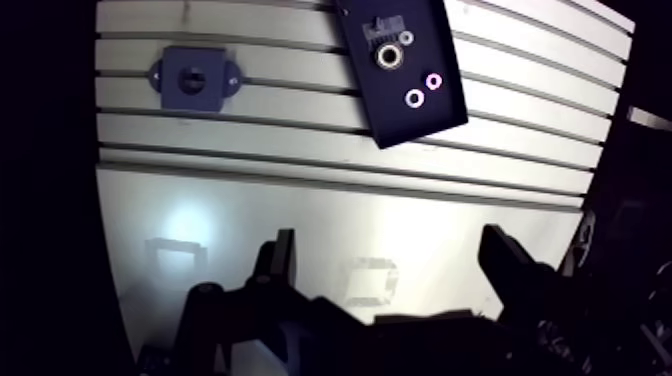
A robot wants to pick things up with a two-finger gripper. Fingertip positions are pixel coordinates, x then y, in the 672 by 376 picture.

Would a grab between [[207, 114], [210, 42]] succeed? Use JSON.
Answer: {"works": true}

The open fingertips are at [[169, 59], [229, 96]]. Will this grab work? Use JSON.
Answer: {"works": false, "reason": "too_narrow"}

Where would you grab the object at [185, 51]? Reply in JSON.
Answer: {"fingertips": [[195, 113], [202, 41]]}

